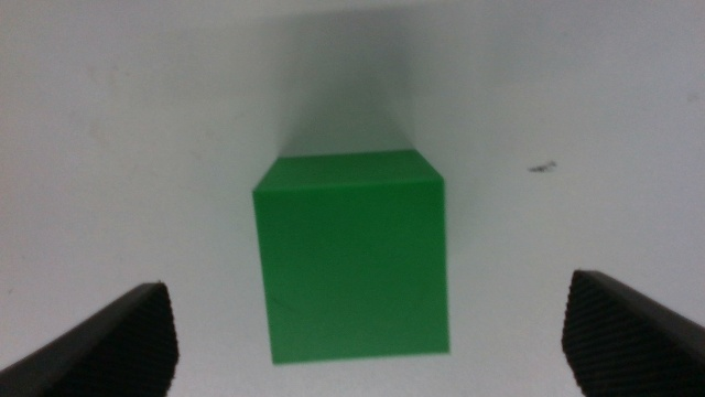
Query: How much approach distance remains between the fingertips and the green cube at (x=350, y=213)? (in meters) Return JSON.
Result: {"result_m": 0.019}
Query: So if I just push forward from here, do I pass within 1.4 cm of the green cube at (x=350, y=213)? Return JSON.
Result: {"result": false}
